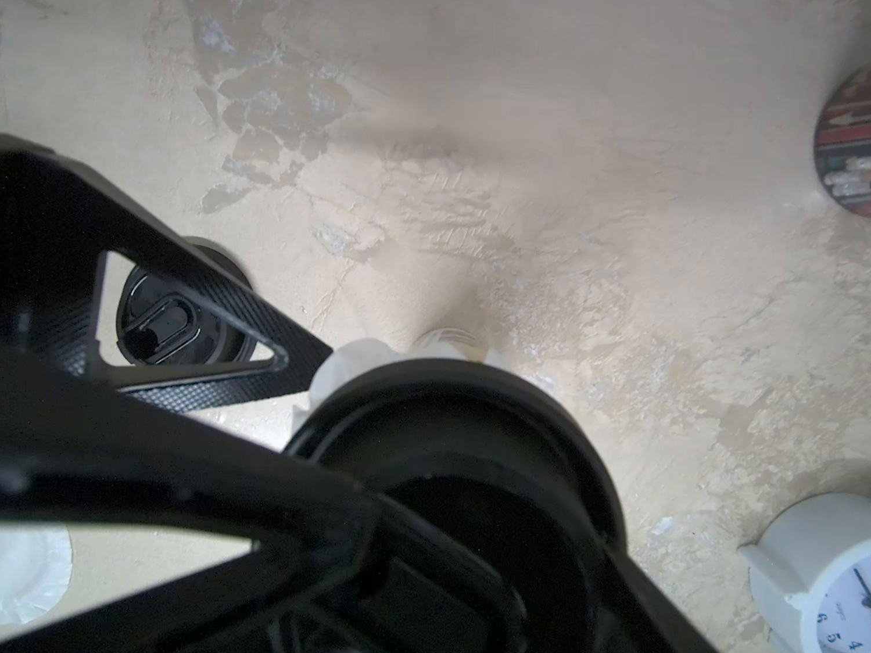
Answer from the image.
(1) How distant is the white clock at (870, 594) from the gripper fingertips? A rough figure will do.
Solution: 0.32 m
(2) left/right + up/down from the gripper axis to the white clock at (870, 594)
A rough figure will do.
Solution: 0.26 m to the right and 0.15 m down
